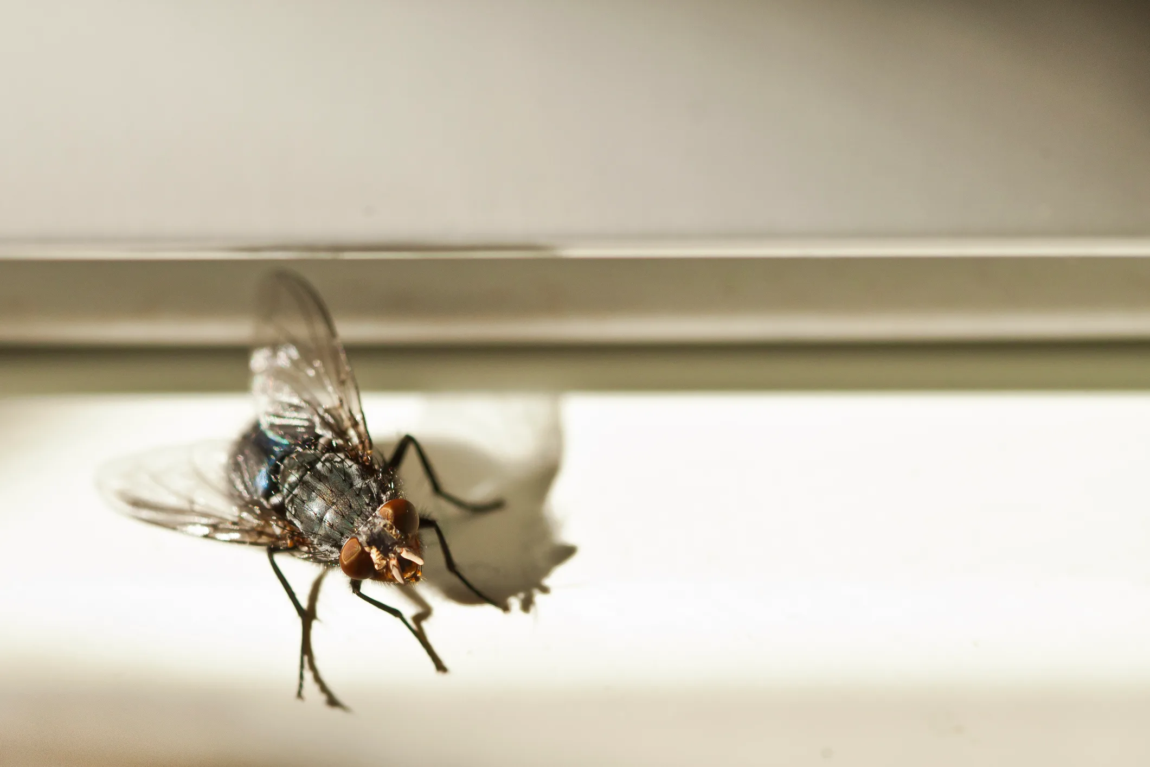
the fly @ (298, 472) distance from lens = 26 mm
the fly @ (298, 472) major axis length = 13 mm
